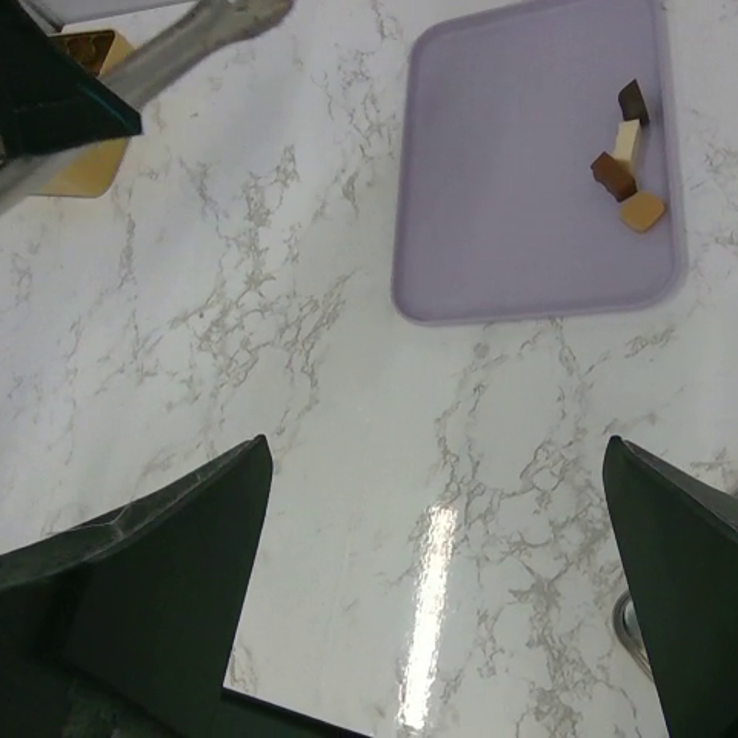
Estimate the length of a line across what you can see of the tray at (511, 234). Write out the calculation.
Real size ≈ 22.7 cm
Opposite edges: (402, 168), (674, 149)
Size in pixels = √((674 - 402)² + (168 - 149)²) = 273 px
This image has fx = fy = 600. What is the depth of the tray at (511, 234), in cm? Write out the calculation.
Depth = focal length · real size / size in pixels = 600 · 22.7 / 273 = 49.9 cm
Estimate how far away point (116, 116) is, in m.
0.352
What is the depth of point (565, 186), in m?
0.479
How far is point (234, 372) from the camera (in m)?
0.536
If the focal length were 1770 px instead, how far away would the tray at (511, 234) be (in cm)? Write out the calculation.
Depth = focal length · real size / size in pixels = 1770 · 22.7 / 273 = 147.2 cm
